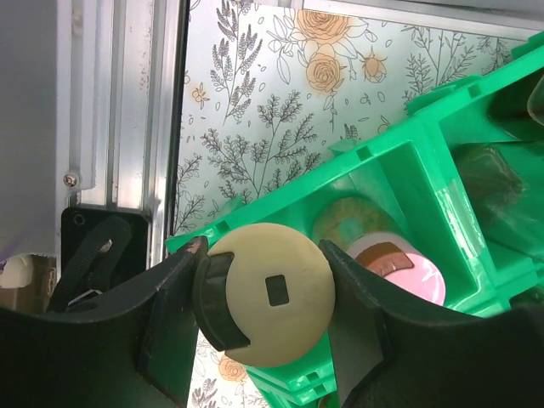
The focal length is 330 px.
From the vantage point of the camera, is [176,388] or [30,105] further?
[30,105]

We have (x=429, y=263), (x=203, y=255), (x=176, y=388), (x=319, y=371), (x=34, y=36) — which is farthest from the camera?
(x=34, y=36)

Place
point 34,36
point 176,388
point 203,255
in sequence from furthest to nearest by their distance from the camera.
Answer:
point 34,36 > point 203,255 > point 176,388

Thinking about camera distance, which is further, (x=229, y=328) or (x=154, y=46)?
(x=154, y=46)

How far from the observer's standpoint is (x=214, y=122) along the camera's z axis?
0.26 meters

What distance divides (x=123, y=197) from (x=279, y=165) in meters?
0.13

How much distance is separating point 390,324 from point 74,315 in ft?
0.20

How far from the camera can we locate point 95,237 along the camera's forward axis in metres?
0.27

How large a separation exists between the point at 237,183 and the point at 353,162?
0.357ft

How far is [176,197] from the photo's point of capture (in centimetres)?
26.7

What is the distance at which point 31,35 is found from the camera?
9.70 inches

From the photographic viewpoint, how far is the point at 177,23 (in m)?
0.25

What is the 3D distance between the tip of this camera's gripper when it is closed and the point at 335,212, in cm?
11.6

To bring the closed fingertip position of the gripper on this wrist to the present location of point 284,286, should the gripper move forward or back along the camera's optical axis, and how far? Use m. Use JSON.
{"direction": "back", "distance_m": 0.042}

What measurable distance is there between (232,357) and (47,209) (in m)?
0.24

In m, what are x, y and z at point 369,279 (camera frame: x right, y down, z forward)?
(0.030, 0.021, 0.097)

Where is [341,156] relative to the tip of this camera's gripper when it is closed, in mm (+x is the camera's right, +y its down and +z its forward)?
(43, -46, 35)

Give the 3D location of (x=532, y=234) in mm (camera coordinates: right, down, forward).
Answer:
(144, 15, 178)

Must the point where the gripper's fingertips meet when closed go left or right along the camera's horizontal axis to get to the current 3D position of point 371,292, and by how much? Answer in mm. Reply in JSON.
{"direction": "right", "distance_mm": 29}

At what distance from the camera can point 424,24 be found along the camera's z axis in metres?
0.25

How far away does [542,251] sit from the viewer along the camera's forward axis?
0.608 ft

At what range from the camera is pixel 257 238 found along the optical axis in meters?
0.11

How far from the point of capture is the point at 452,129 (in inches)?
10.14

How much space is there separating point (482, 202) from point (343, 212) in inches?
3.45

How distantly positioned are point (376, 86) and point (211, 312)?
0.727 feet

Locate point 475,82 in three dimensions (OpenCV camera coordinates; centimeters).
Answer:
(11.7, -6.9, 18.3)

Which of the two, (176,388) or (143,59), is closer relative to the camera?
(176,388)
